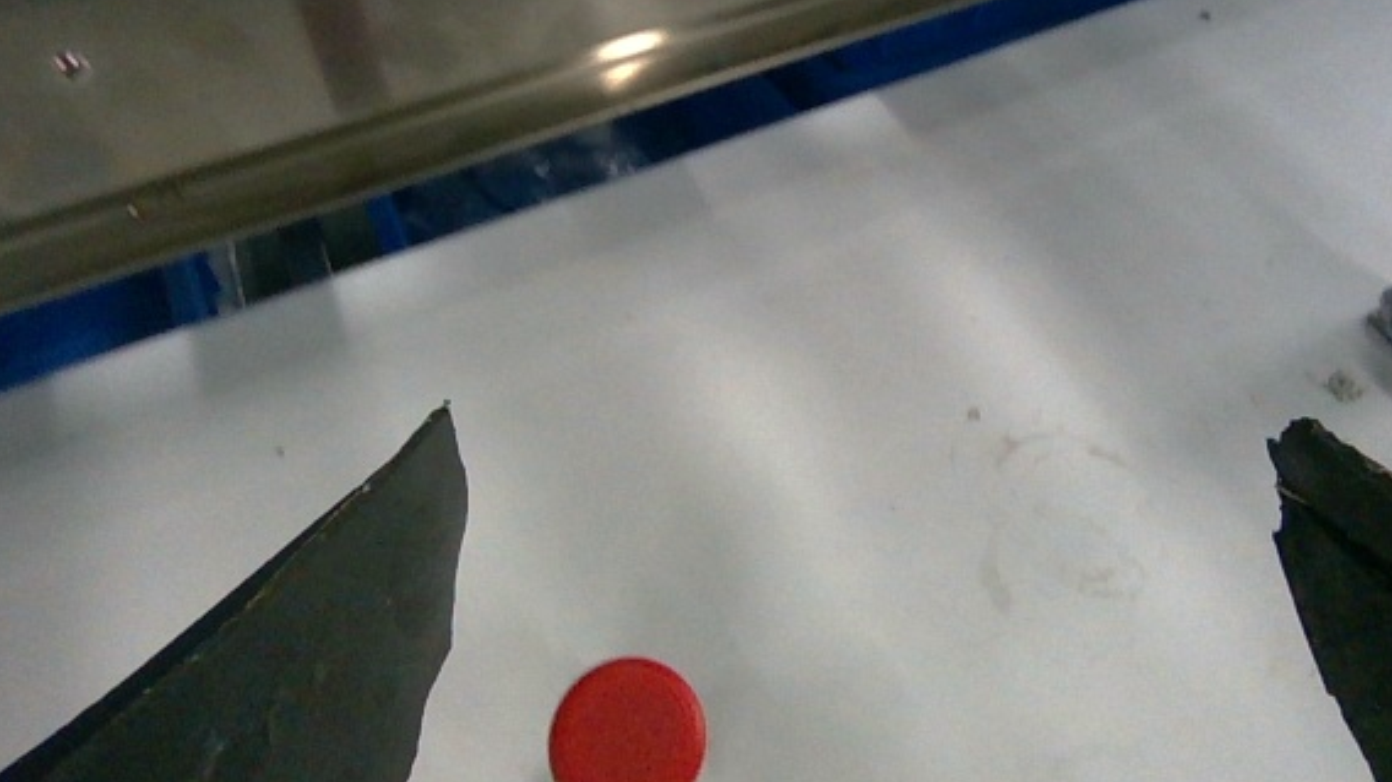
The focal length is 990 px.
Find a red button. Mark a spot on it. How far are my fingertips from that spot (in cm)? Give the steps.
Where the fingertips would meet: at (861, 475), depth ≈ 10.0 cm
Red button: at (628, 736), depth ≈ 23.5 cm
Ahead = object depth − fingertip depth = 23.5 − 10.0 = 13.5 cm
Right of the fingertips ≈ -4.4 cm
Down from the fingertips ≈ 9.4 cm
Distance = √(ahead² + right² + down²) = √(13.5² + (-4.4)² + 9.4²) = 17.0 cm
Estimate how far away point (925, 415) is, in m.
0.381
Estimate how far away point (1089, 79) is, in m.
0.509
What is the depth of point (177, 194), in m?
0.298
